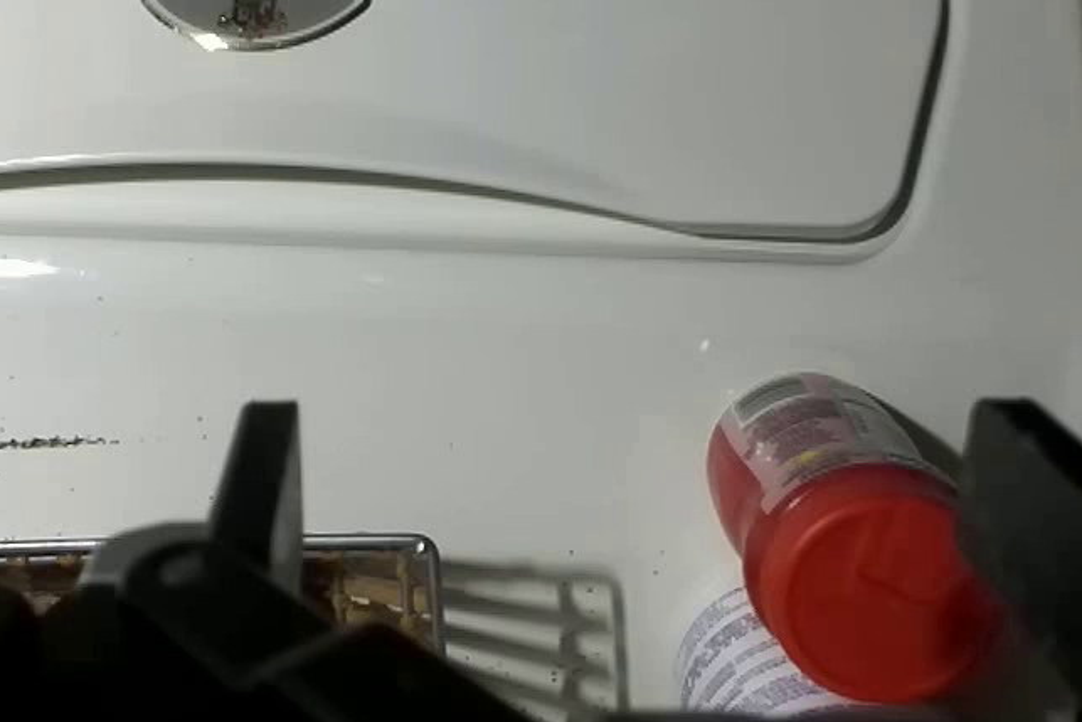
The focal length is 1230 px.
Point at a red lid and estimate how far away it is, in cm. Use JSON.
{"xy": [879, 616], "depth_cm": 36.5}
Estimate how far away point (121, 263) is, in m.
0.516
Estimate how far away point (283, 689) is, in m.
0.092
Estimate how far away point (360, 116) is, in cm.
50.4
